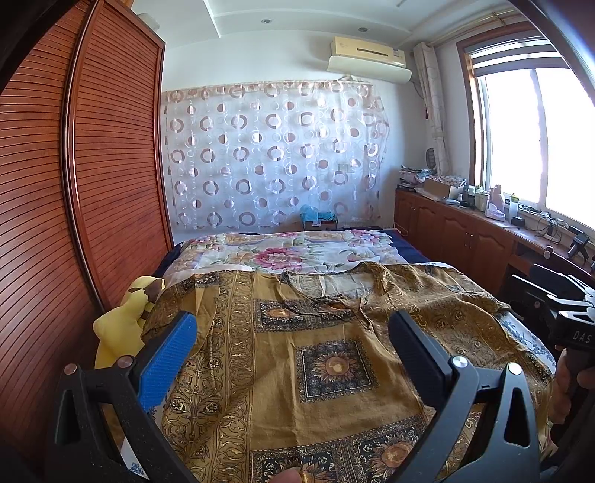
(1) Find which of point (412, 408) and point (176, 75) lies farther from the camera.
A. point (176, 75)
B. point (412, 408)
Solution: A
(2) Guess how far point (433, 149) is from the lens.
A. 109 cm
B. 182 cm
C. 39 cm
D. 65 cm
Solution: B
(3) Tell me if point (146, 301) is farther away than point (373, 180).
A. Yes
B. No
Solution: B
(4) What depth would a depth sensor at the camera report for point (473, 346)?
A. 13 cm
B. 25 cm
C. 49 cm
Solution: B
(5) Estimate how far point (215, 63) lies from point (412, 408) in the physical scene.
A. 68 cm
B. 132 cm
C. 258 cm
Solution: C
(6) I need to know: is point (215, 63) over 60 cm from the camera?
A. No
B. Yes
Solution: B
